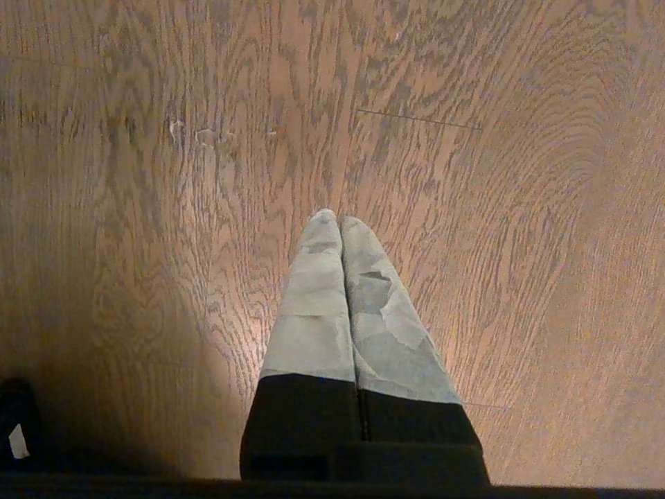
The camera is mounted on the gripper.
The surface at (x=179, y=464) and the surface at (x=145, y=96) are 484 millimetres apart.
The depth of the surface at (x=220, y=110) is 455 millimetres.
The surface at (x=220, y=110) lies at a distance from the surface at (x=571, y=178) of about 394 millimetres.
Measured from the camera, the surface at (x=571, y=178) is 517 millimetres away.
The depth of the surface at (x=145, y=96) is 443 millimetres.
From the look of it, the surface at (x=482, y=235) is 531 millimetres from the camera.
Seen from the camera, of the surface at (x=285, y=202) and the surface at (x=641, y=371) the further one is the surface at (x=641, y=371).
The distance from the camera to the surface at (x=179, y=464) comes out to 598 millimetres.
